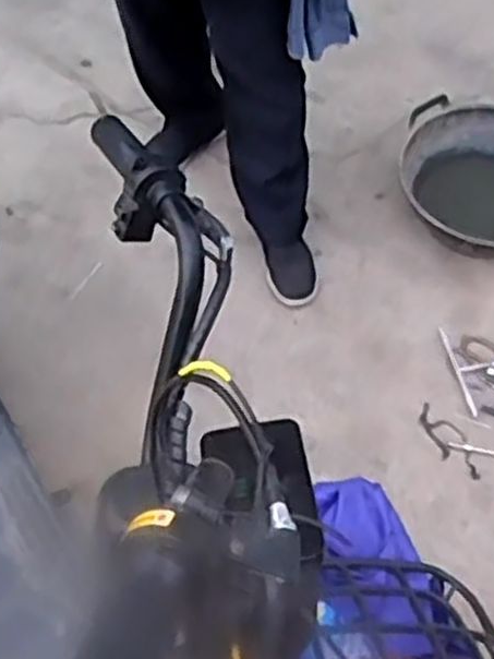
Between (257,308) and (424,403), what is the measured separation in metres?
0.352

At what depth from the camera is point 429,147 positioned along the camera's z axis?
5.769 ft

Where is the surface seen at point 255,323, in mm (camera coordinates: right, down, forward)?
(17, -12, 1616)

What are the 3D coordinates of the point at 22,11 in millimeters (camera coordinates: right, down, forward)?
(-549, -775, 2050)

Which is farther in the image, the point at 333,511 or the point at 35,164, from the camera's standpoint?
the point at 35,164

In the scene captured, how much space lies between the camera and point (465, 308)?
1.628m

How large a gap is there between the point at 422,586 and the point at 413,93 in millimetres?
1293

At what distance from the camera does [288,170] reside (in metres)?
1.579

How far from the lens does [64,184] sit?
185.9 centimetres

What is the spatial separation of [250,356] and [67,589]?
61.1cm

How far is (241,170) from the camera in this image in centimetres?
161.5

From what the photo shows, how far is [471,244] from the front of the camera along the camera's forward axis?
164.6cm

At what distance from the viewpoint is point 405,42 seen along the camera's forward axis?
2026 mm

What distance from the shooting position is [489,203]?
5.689 feet

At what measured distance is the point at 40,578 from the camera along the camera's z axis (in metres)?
1.077

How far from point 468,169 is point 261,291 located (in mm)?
520

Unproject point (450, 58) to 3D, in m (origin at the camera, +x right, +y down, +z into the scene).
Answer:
(0.484, -0.641, 1.972)

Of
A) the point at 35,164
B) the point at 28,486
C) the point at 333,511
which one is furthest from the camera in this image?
the point at 35,164

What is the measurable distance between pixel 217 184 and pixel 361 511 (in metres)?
1.004

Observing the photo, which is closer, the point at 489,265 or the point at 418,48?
the point at 489,265

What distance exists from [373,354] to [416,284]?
0.564 feet

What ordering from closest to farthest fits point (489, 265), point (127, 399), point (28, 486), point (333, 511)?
1. point (333, 511)
2. point (28, 486)
3. point (127, 399)
4. point (489, 265)

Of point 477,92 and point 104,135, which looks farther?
point 477,92
